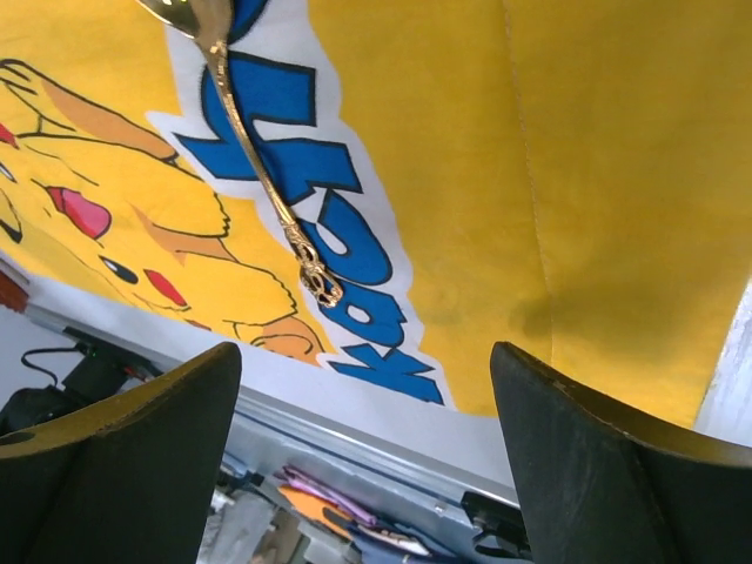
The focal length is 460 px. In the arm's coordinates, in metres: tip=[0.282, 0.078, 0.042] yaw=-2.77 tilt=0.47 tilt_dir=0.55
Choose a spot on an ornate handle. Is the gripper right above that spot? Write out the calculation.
Ornate handle: at (317, 279)
Going straight down, the gripper lands at: (400, 284)
Error right in the picture ≈ -0.036 m
Error up in the picture ≈ -0.019 m
Picture right, in the arm's axes = (cos(yaw), sin(yaw)) = (cos(-2.77), sin(-2.77)) = (-0.932, -0.363)
Picture up, in the arm's axes = (-sin(yaw), cos(yaw)) = (0.363, -0.932)
Move = error right * picture right + error up * picture up = -0.036 * (-0.932, -0.363) + (-0.019) * (0.363, -0.932) = (0.027, 0.031) m
Goal = tip + move = (0.282, 0.078) + (0.027, 0.031) = (0.309, 0.109) m
Distance to move = sqrt(0.027^2 + 0.031^2) = 0.041 m
Lined up (within 0.02 m)? 0.041 >= 0.02, so no
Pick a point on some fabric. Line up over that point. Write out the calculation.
Fabric: at (518, 170)
Going straight down, the gripper lands at: (400, 284)
Error right in the picture ≈ 0.026 m
Error up in the picture ≈ 0.064 m
Picture right, in the arm's axes = (cos(yaw), sin(yaw)) = (cos(-2.77), sin(-2.77)) = (-0.932, -0.363)
Picture up, in the arm's axes = (-sin(yaw), cos(yaw)) = (0.363, -0.932)
Move = error right * picture right + error up * picture up = 0.026 * (-0.932, -0.363) + 0.064 * (0.363, -0.932) = (-0.001, -0.069) m
Goal = tip + move = (0.282, 0.078) + (-0.001, -0.069) = (0.281, 0.009) m
Distance to move = sqrt((-0.001)^2 + (-0.069)^2) = 0.069 m
Lined up already (within 0.02 m)? 0.069 >= 0.02, so no
